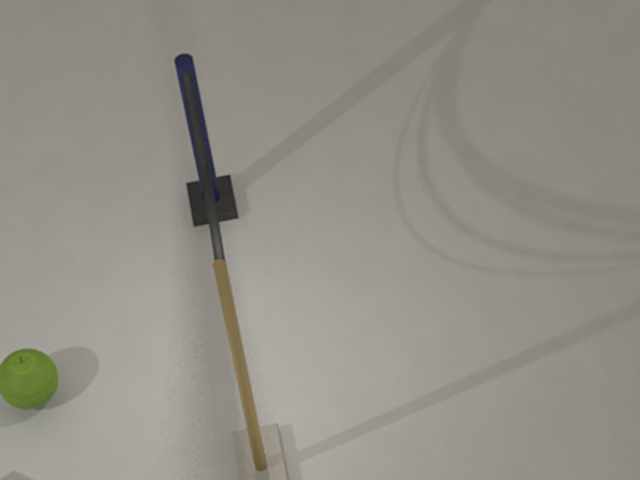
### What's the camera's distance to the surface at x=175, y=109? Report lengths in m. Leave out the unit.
2.68

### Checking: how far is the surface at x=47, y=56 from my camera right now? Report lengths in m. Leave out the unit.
2.77

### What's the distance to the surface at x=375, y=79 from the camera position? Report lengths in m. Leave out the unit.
2.68

